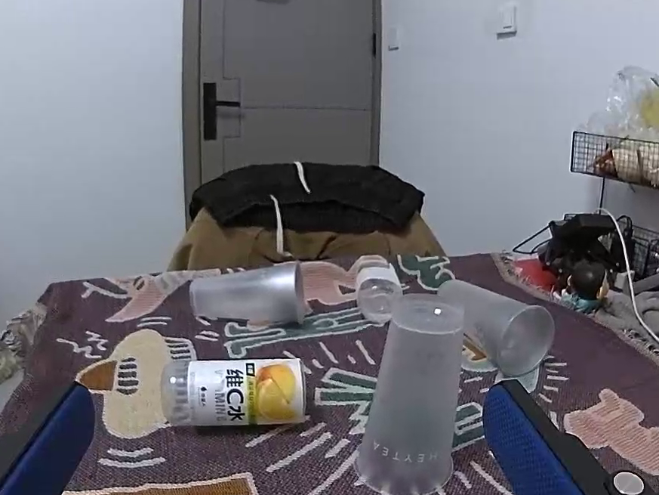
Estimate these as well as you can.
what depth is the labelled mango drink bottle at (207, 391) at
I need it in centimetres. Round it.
39 centimetres

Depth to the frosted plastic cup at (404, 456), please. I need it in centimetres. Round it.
32 centimetres

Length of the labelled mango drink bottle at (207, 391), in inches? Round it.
5 inches

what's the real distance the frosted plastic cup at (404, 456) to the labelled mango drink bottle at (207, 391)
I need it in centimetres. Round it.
18 centimetres

